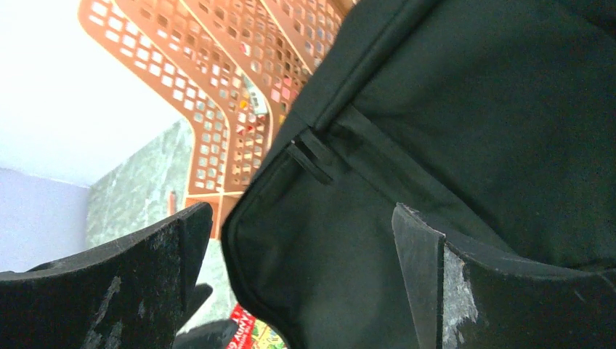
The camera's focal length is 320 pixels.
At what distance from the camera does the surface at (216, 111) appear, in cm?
54.3 cm.
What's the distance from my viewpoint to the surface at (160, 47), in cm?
37.3 cm.
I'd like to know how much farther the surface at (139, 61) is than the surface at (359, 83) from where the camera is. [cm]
18.6 cm.
